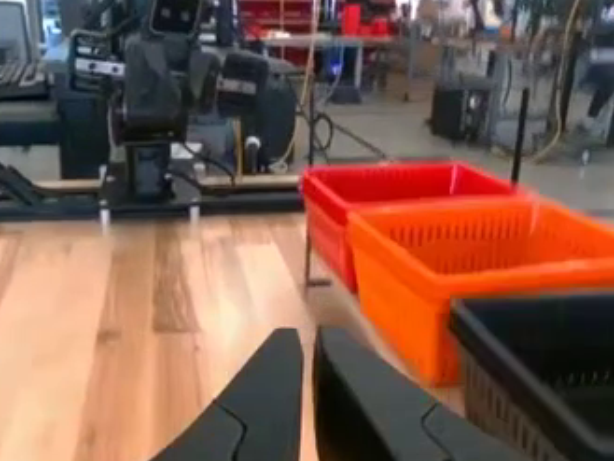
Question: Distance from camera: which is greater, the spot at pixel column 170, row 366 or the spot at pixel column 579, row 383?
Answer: The spot at pixel column 170, row 366

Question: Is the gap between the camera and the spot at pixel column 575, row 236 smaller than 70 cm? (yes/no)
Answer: Yes

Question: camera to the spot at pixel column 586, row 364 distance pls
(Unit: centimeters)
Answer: 34.0 cm

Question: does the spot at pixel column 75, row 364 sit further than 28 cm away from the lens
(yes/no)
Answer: Yes

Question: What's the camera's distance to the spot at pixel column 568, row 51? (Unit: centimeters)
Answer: 407.0 cm

